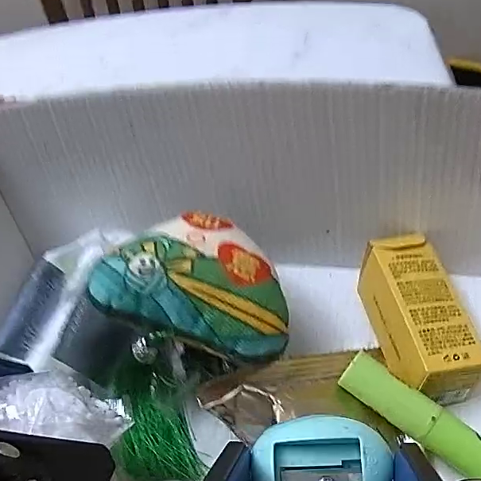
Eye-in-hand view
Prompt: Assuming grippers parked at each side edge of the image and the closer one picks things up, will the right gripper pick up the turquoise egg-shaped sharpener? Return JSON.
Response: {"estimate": "yes"}

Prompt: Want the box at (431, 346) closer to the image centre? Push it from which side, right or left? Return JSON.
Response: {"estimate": "right"}

